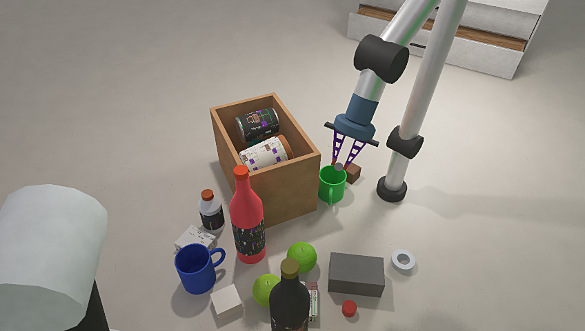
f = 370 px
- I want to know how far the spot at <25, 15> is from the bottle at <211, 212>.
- 1.91 metres
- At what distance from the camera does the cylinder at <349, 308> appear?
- 0.83 metres
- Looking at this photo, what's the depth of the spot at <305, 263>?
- 0.87 metres
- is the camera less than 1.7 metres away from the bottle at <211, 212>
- yes
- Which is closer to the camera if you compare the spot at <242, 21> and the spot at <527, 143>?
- the spot at <527, 143>
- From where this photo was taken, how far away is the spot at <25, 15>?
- 2.03 metres
